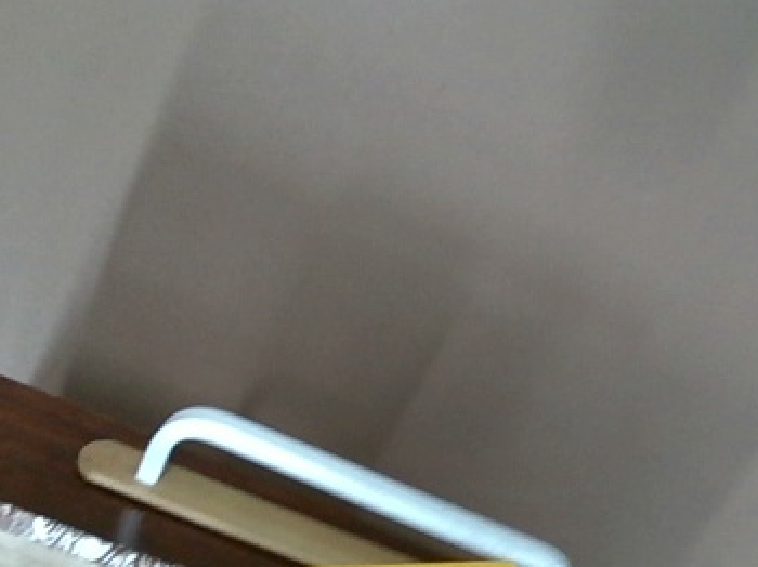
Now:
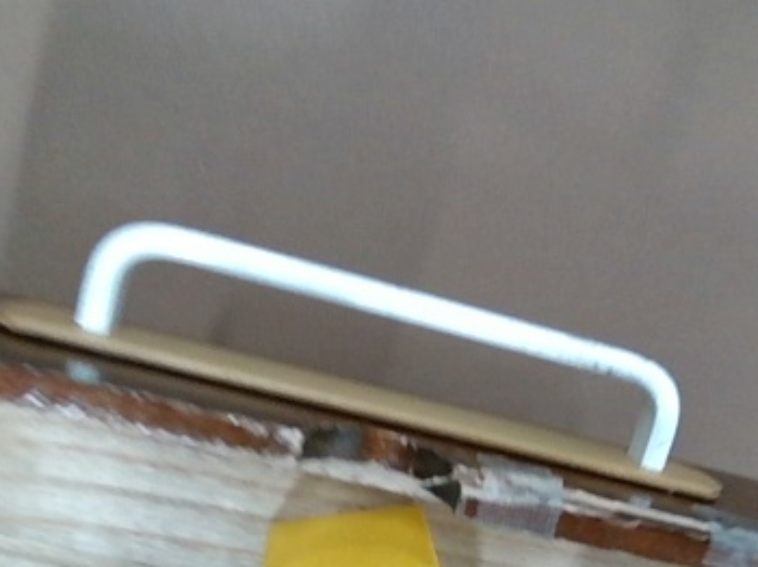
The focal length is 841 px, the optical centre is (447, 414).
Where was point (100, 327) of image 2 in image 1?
[152, 483]
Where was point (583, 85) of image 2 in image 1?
[589, 254]
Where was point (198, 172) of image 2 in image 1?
[252, 272]
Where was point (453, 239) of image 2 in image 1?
[456, 358]
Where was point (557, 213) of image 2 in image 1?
[547, 351]
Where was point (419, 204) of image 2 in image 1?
[431, 326]
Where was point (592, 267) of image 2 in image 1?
[569, 398]
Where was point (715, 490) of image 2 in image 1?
out of view
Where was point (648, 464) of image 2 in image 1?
out of view
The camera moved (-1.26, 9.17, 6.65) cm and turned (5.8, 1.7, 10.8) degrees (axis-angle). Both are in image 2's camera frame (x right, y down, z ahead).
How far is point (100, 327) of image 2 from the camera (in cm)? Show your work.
Same point in image 1: (152, 483)
Lens distortion: small
With the camera's turn undone = (152, 483) rotated by (-5.8, -1.7, -10.8) degrees = (145, 629)
Disparity in y = 629 − 327 = 302 px
Pixels from centre = 629 − 414 = 215 px
Depth = (focal length × move down − pixels from centre × move ahead) / disparity = (841 × 9.17 − 215 × 6.65) / 302 = (7711.97 − 1429.75) / 302 = 6282.22 / 302 = 20.8 cm
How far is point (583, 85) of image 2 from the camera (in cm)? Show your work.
Same point in image 1: (589, 254)
Lens distortion: small
With the camera's turn undone = (589, 254) rotated by (-5.8, -1.7, -10.8) degrees = (538, 320)
Disparity in y = 320 − 85 = 235 px
Pixels from centre = 320 − 414 = -94 px
Depth = (focal length × move down − pixels from centre × move ahead) / disparity = (841 × 9.17 − (-94) × 6.65) / 235 = (7711.97 − (-625.1)) / 235 = 8337.07 / 235 = 35.5 cm
